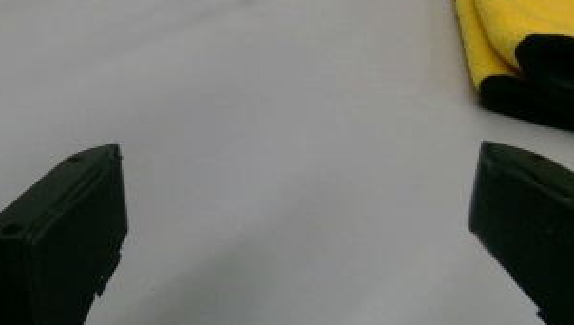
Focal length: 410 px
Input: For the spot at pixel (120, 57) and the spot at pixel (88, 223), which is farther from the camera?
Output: The spot at pixel (120, 57)
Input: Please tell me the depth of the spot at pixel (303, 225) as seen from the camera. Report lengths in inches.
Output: 6.1 inches
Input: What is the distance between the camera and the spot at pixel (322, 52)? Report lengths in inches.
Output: 8.6 inches
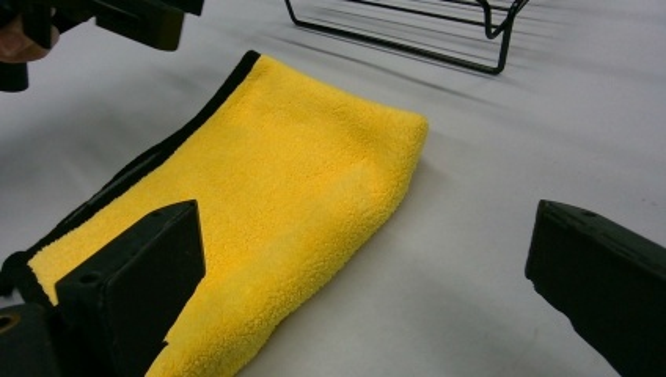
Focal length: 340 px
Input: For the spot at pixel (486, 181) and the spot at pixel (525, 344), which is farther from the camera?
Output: The spot at pixel (486, 181)
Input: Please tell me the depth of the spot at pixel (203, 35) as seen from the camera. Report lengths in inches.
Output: 13.9 inches
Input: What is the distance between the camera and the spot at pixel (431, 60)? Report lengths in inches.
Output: 9.5 inches
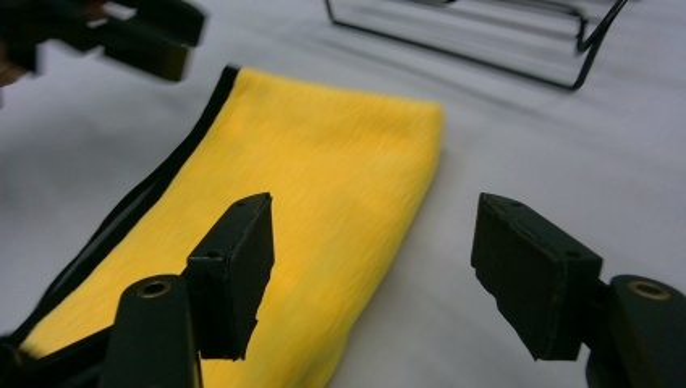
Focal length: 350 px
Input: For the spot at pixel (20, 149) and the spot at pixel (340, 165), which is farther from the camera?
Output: The spot at pixel (20, 149)
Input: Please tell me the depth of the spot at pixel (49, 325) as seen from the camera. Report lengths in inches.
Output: 6.8 inches
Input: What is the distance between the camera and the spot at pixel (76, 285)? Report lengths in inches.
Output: 7.4 inches
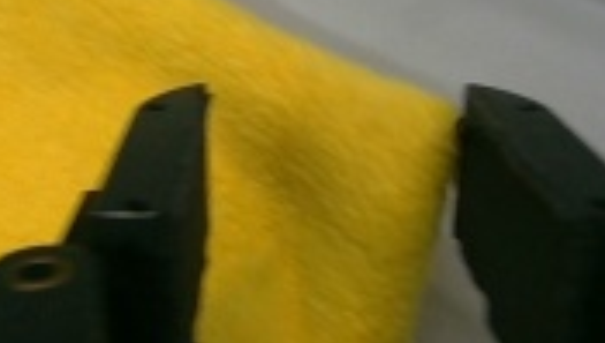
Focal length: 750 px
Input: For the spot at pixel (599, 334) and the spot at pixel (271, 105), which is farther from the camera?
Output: The spot at pixel (271, 105)
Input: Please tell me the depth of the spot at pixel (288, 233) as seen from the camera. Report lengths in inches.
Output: 4.0 inches
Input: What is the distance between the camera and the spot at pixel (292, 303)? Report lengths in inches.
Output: 3.9 inches
